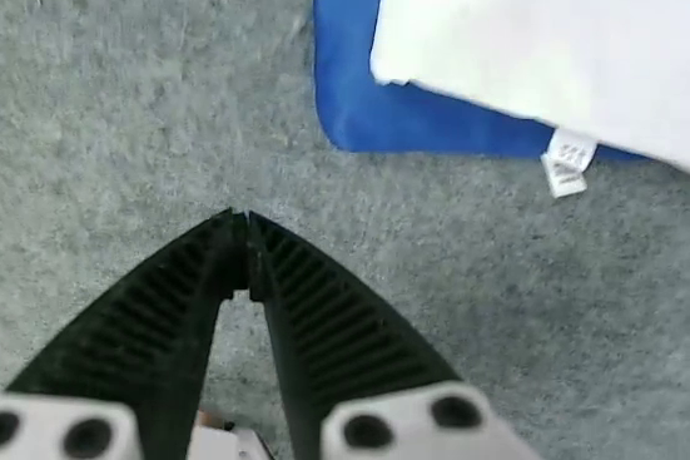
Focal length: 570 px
Looking at this photo, what's the depth of the white tag at pixel (571, 149)?
=> about 20.7 centimeters
The white tag at pixel (571, 149): how wide?
=> about 1.6 centimeters
